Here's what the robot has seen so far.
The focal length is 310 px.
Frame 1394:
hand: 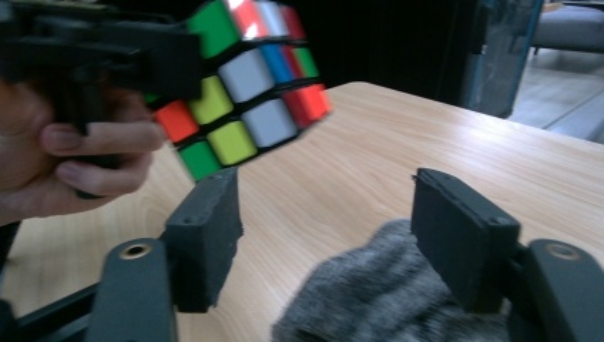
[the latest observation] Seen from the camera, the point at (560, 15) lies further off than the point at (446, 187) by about 86 inches.
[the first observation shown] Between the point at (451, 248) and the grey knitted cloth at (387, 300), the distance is 4 inches.
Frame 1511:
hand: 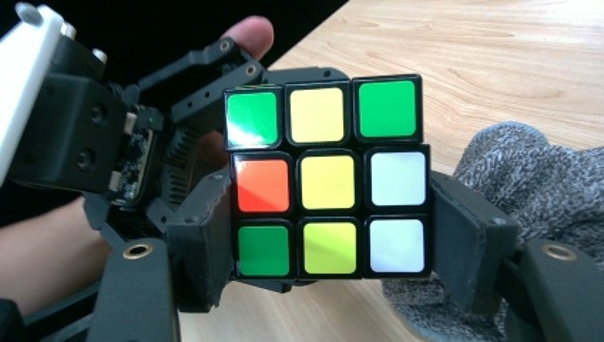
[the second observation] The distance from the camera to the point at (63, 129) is 5 inches.
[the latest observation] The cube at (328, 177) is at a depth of 3 inches.
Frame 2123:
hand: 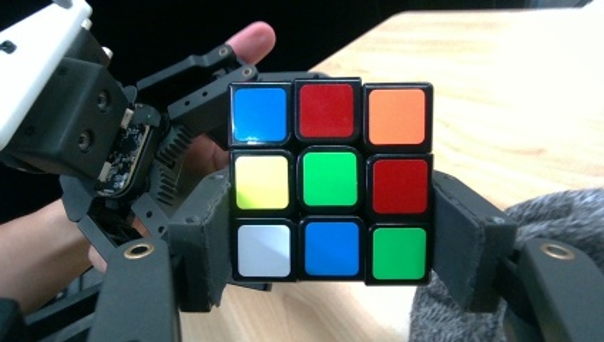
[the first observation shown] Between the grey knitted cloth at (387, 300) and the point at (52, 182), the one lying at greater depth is the point at (52, 182).
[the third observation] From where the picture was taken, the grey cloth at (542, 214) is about 5 inches away.
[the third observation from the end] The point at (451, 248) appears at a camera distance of 3 inches.
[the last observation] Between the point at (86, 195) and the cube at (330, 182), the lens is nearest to the cube at (330, 182).
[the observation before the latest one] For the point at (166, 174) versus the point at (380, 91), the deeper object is the point at (166, 174).
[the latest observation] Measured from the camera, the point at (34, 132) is 4 inches away.
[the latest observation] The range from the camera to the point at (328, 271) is 3 inches.
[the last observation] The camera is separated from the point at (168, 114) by 6 inches.
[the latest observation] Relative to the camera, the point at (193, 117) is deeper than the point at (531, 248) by 4 inches.
